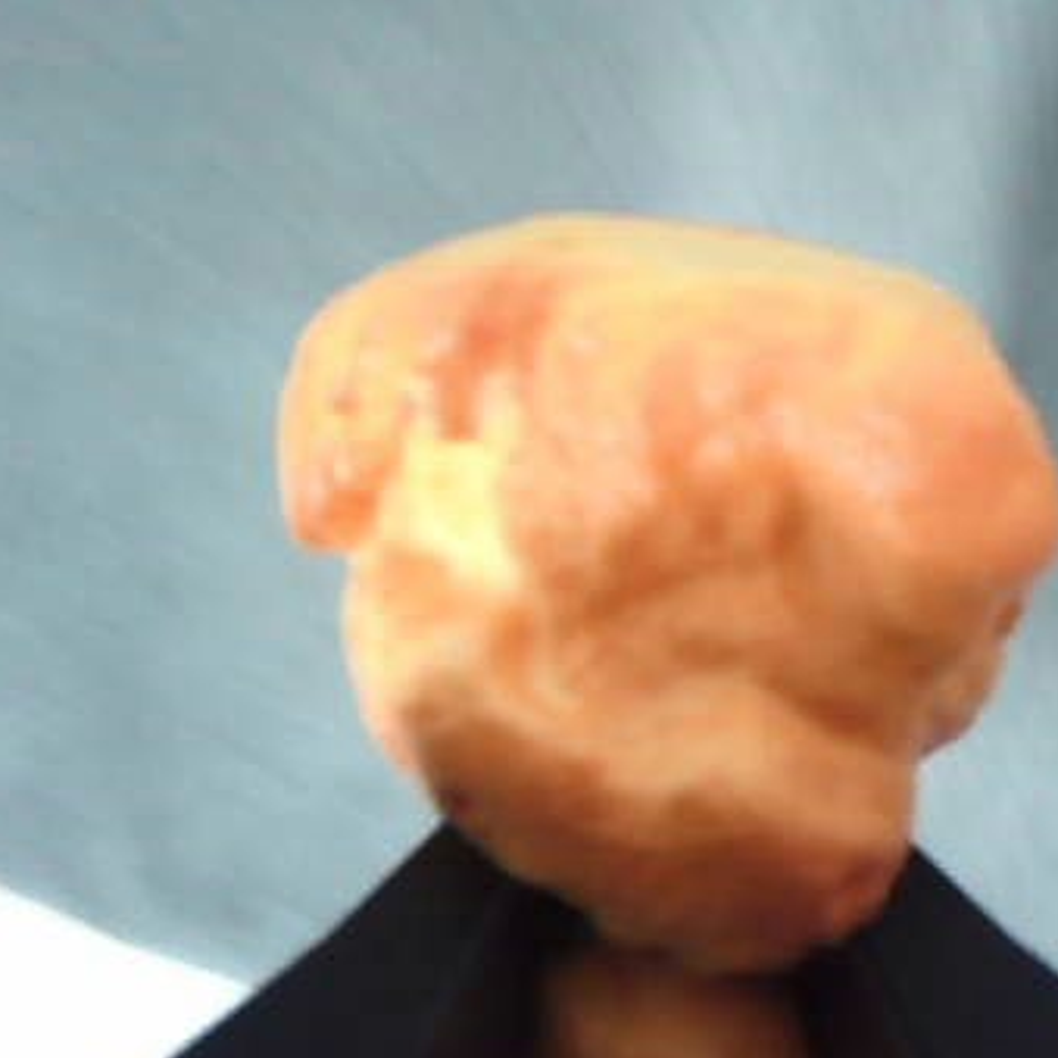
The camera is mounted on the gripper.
(1) Am I right that the golden-orange bread at pixel (691, 504) is wider than 2.3 centimetres? Write 1 for yes and 0 for no.
Solution: 1
(2) The golden-orange bread at pixel (691, 504) is how far from the camera? Use a full sentence.
Solution: The golden-orange bread at pixel (691, 504) appears at a camera distance of 8 centimetres.
